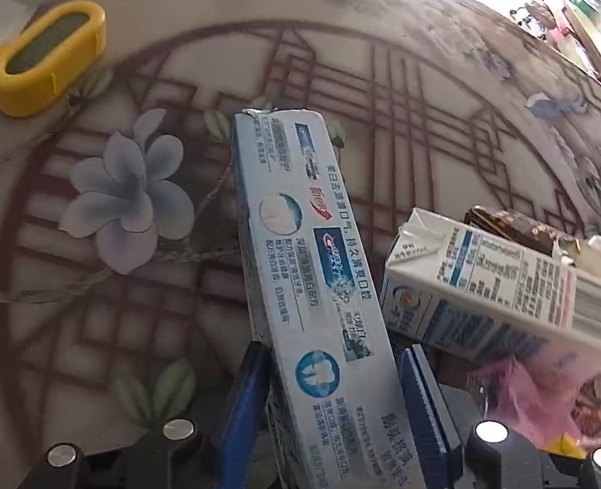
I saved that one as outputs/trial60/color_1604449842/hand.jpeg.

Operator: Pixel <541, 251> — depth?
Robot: Its depth is about 0.190 m.
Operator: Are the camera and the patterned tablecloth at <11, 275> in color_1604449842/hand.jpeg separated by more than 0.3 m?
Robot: No.
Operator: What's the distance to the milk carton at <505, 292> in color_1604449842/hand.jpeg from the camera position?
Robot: Roughly 0.144 m from the viewpoint.
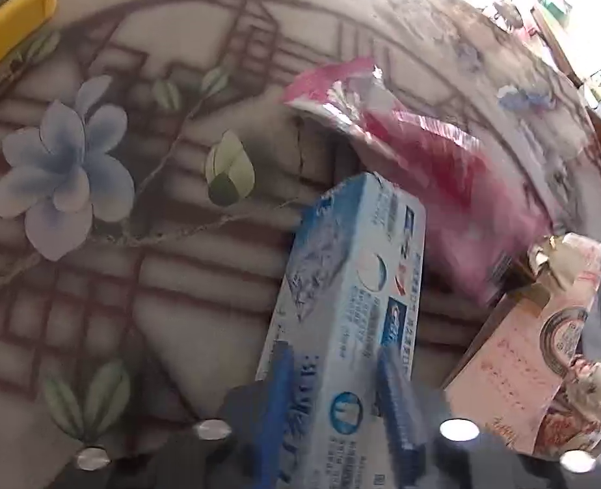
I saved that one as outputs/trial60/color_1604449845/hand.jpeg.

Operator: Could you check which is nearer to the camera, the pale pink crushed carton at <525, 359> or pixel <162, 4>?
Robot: The pale pink crushed carton at <525, 359> is closer.
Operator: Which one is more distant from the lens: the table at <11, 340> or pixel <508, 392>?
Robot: That would be pixel <508, 392>.
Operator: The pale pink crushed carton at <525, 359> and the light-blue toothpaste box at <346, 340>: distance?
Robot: I'd say 0.115 m.
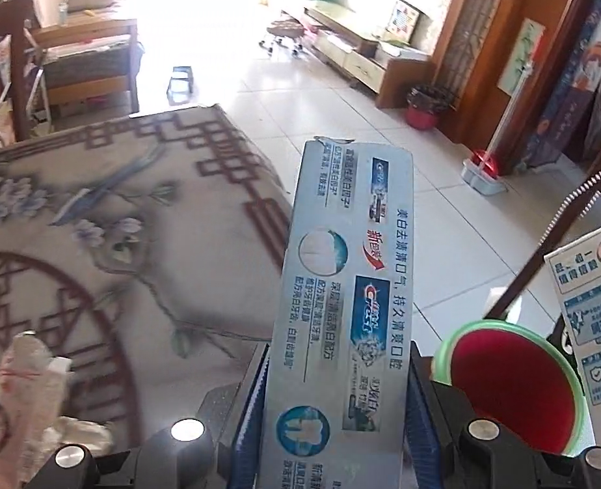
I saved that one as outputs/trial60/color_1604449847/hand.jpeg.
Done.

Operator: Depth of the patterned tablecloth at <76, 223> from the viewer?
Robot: Roughly 0.430 m.
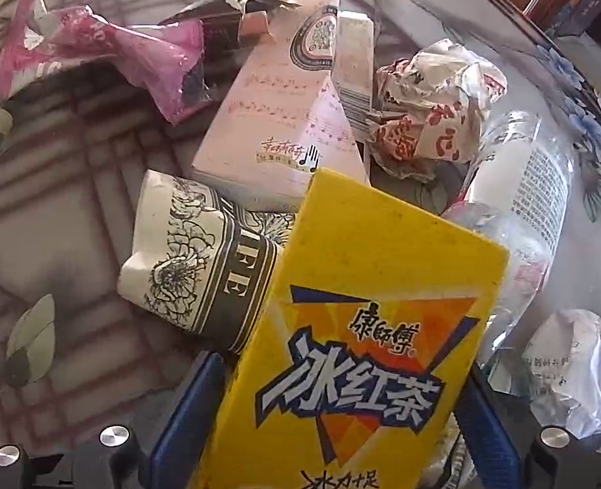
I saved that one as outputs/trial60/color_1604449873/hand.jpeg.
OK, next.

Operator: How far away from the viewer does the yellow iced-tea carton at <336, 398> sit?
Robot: I'd say 0.087 m.
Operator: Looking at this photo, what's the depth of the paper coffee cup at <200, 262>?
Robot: It's 0.127 m away.
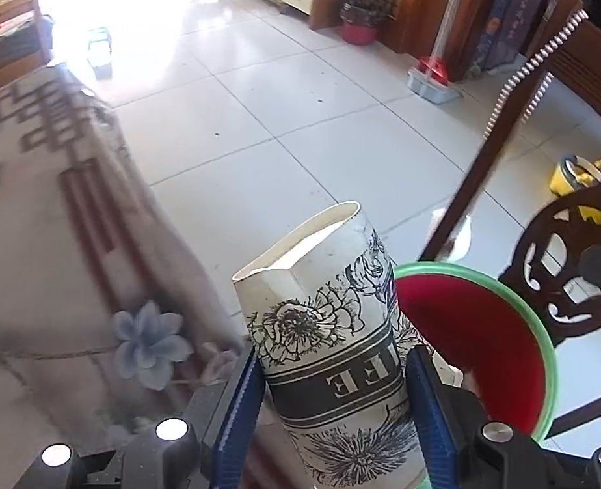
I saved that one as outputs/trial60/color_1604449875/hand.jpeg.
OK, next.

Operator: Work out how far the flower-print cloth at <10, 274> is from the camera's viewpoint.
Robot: Close to 0.275 m.
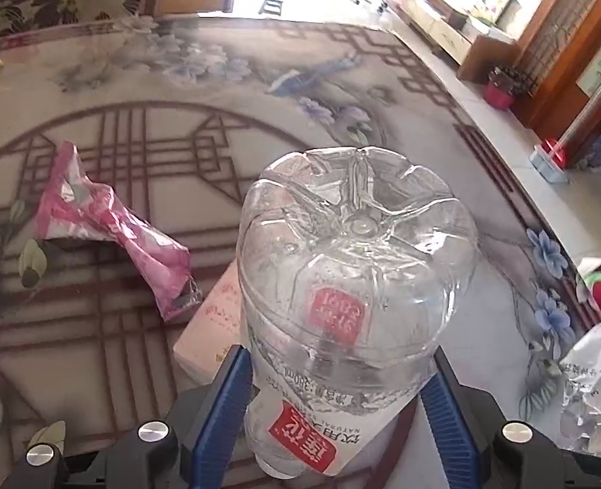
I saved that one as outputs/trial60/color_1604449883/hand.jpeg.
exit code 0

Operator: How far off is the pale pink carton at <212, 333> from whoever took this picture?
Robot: The depth is 0.227 m.
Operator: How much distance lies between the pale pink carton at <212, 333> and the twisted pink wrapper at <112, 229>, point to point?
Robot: roughly 0.088 m
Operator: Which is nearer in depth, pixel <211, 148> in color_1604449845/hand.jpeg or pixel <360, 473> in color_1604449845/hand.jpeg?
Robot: Should be pixel <360, 473> in color_1604449845/hand.jpeg.
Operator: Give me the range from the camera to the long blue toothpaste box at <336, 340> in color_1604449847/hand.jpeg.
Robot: 0.103 m, roughly.
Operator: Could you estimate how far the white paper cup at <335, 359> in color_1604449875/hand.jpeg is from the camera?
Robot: 0.102 m or so.
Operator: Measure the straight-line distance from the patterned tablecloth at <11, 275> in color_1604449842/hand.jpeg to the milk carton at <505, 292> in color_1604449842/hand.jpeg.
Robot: The distance is about 0.218 m.
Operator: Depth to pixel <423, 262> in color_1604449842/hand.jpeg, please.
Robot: I'd estimate 0.159 m.
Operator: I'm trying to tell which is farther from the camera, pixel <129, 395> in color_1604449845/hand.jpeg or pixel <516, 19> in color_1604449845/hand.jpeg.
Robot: Pixel <516, 19> in color_1604449845/hand.jpeg is the more distant one.
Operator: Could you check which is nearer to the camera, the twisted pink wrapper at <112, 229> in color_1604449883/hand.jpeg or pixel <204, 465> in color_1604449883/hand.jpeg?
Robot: Pixel <204, 465> in color_1604449883/hand.jpeg is closer to the camera.
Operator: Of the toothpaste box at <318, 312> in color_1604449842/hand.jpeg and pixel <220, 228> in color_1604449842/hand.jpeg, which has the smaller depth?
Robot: The toothpaste box at <318, 312> in color_1604449842/hand.jpeg, it seems.
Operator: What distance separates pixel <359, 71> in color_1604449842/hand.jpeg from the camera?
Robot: Depth: 0.281 m.
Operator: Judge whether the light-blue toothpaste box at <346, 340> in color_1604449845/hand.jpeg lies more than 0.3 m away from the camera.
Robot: No.
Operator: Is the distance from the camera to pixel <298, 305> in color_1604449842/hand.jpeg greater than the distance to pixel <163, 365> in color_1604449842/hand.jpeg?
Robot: No.
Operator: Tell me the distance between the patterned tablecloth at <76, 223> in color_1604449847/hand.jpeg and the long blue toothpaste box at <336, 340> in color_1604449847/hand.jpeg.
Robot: 0.434 m or so.
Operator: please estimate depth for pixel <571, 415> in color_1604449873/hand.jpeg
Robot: About 0.115 m from the camera.
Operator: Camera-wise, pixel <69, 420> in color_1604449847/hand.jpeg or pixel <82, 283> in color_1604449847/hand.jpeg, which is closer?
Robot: Pixel <69, 420> in color_1604449847/hand.jpeg is closer to the camera.
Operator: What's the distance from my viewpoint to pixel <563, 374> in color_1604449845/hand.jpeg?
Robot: I'd estimate 0.165 m.
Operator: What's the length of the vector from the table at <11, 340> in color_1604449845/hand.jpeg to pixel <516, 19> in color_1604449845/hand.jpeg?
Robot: About 3.553 m apart.
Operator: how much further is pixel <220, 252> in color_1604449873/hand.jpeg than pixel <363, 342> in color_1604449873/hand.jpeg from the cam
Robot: Pixel <220, 252> in color_1604449873/hand.jpeg sits 0.040 m further back.
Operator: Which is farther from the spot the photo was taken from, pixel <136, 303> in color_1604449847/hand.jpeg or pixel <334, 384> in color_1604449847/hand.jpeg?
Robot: Pixel <136, 303> in color_1604449847/hand.jpeg is further.
